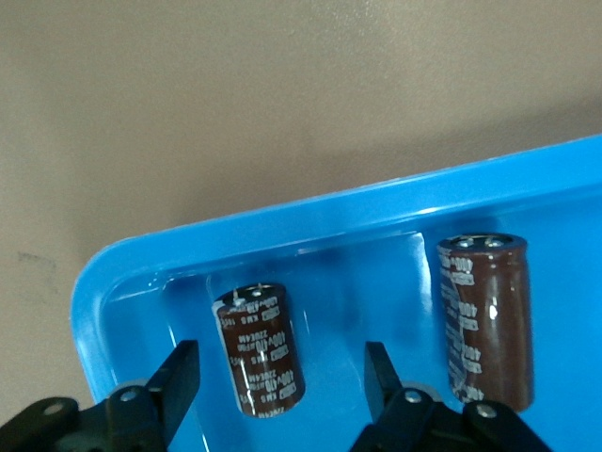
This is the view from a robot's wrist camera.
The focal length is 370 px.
Q: In camera terms, does the TCP go up or down to point at the brown capacitor near <483, 266>? Answer in a sentence.
A: Head up to aim at the brown capacitor near <483, 266>.
Q: Is the tray near <352, 254> at a distance of less than 8 cm from the tips of the gripper fingers? True or false?
A: True.
Q: how far is the brown capacitor near <483, 266> off the gripper centerline, left or right? Tell me briefly.
A: Close to 7.1 cm to the right.
